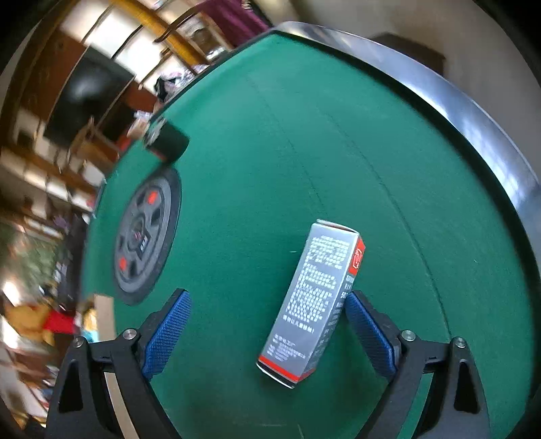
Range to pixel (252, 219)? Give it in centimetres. approx. 19.2cm
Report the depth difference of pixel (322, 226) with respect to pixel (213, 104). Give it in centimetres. approx. -20.1cm
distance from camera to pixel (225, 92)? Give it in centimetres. approx. 31.7cm
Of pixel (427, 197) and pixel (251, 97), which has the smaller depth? pixel (427, 197)
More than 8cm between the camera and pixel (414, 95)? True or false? true
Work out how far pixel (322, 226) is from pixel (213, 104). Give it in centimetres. approx. 33.6cm
